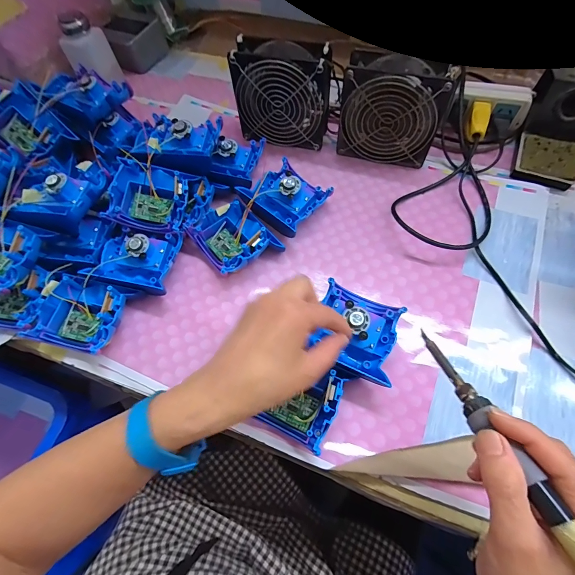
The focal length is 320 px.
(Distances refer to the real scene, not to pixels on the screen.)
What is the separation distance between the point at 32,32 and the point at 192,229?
0.41m

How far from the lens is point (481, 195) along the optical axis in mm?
411

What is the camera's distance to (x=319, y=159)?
460 mm

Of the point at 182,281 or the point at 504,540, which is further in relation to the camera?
the point at 182,281

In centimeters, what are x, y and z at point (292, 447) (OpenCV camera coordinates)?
(0.4, 14.7, 29.7)

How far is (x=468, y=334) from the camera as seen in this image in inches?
13.26

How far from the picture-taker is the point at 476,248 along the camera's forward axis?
1.233 ft

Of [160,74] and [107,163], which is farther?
[160,74]

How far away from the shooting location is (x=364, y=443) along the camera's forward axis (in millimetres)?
296

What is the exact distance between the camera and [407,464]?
0.28 metres

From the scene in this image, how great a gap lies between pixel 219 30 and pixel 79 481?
71.0cm

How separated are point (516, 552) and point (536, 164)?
43.3 cm

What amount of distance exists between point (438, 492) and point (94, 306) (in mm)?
378

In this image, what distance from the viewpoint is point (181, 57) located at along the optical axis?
0.59 m

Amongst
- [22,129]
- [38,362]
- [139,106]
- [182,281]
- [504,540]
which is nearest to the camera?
[504,540]

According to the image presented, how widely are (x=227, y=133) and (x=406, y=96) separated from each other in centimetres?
25.8

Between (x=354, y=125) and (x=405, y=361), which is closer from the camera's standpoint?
(x=405, y=361)

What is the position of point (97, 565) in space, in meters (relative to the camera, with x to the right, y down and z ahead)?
(-0.222, 0.325, 0.377)

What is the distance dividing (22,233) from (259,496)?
0.43 meters

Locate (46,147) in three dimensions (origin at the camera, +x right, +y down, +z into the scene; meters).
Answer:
(-0.310, -0.180, 0.416)

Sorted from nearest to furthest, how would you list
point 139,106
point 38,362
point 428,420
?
point 428,420 → point 139,106 → point 38,362

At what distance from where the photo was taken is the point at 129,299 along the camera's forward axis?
35.8 centimetres

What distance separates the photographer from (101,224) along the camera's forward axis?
383 mm
